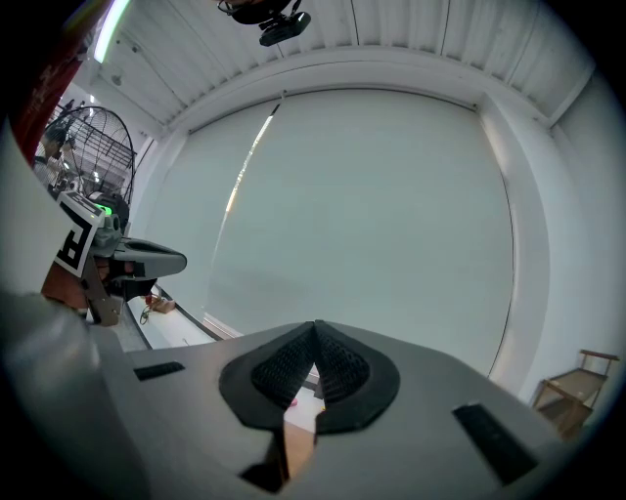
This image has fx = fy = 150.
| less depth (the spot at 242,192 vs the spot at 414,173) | the spot at 414,173 |
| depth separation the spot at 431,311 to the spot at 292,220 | 23.6 cm |
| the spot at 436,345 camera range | 46.3 cm |
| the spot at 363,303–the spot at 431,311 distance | 30.8 cm |
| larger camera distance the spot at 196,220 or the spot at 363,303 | the spot at 196,220 |
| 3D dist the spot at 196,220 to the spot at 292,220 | 86.0 cm |
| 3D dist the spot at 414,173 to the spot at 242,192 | 102.3 cm |
